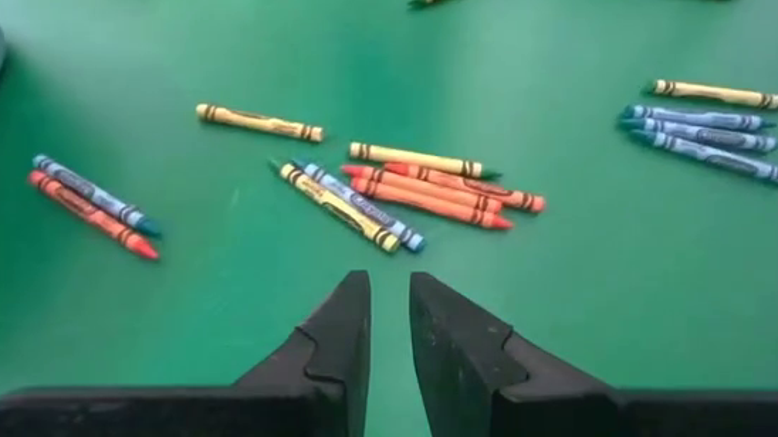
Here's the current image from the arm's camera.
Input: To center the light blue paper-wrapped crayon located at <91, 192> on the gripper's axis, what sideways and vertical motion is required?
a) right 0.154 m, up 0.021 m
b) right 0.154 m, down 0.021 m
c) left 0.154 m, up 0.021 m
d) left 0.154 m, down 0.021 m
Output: d) left 0.154 m, down 0.021 m
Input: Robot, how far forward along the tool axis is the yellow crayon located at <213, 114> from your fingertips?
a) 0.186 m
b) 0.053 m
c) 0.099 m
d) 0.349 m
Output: a) 0.186 m
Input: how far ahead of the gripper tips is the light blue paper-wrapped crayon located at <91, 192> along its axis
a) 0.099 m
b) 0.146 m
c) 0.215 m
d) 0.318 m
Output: b) 0.146 m
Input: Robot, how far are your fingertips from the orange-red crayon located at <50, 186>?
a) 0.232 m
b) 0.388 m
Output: a) 0.232 m
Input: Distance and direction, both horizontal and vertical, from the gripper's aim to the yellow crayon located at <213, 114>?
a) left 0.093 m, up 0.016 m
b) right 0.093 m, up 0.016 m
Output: a) left 0.093 m, up 0.016 m
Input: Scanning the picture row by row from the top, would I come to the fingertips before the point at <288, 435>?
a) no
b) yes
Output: b) yes
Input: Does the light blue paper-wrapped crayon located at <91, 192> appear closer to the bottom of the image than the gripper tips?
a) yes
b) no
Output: b) no
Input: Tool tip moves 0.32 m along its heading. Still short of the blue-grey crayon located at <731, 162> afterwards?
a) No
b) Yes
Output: a) No
